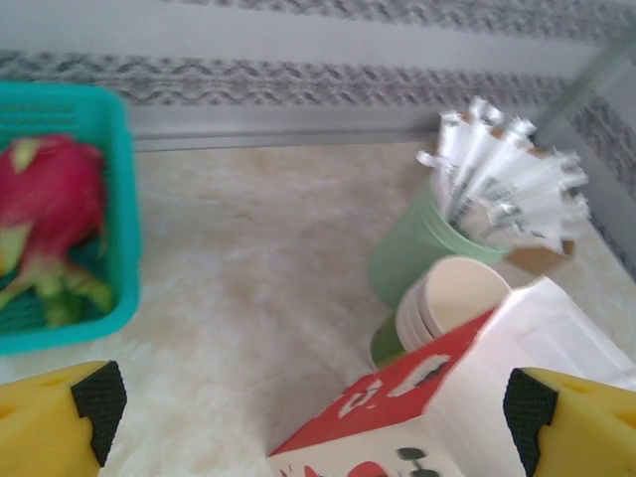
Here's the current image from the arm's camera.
[request] From fingertips to the green cup near (420, 238), what's the distance?
[reply] Around 0.314 m
[request] From fingertips to the dragon fruit near (52, 179), what's the distance?
[reply] Around 0.338 m
[request] From fingertips to the teal basket near (84, 111), what's the distance?
[reply] Around 0.414 m
